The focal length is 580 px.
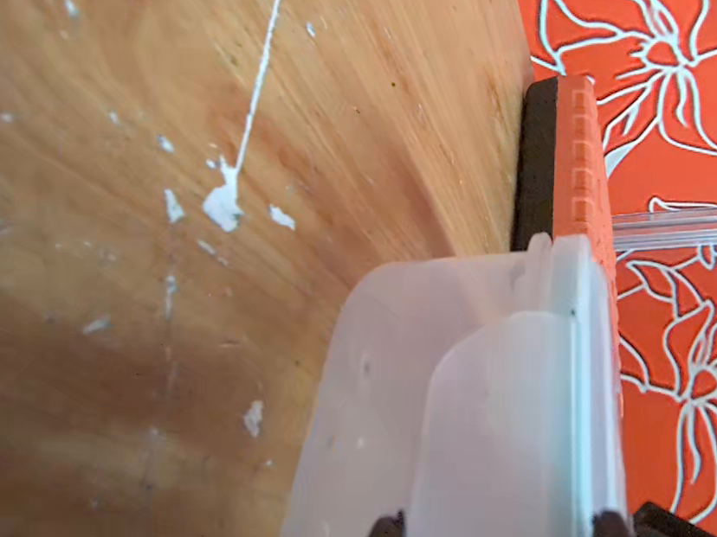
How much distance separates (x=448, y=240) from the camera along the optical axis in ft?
0.863

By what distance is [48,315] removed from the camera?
9.6 cm

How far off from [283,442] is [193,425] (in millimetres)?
30

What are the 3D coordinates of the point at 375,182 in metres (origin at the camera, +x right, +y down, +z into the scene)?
(0.007, -0.027, 0.197)

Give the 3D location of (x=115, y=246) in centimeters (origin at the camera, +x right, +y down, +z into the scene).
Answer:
(-3.8, -0.4, 10.6)

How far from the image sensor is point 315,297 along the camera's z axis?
0.161m

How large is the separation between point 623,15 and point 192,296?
52.0 cm

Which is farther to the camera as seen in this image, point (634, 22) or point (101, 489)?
point (634, 22)

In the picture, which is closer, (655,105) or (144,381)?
(144,381)

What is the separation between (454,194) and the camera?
0.897ft

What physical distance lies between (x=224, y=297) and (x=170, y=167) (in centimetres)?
2.7

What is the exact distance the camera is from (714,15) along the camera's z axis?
0.470 meters

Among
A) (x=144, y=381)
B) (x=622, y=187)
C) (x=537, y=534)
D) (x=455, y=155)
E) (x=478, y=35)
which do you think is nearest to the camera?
(x=537, y=534)

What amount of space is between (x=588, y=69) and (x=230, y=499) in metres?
0.556

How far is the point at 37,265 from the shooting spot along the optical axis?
0.310 ft

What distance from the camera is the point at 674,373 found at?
2.106ft

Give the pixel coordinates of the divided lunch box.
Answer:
(491, 400)

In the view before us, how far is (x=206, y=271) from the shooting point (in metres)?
0.124
